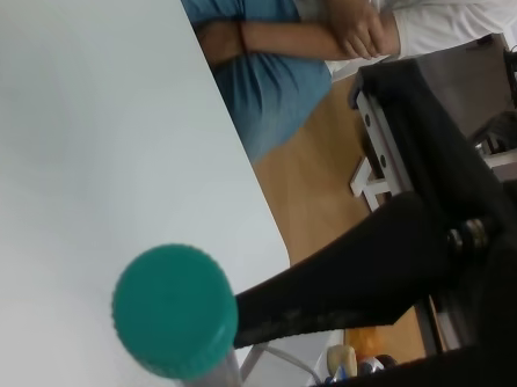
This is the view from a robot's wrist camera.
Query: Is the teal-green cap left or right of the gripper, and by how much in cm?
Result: Estimate: 0.6 cm to the left.
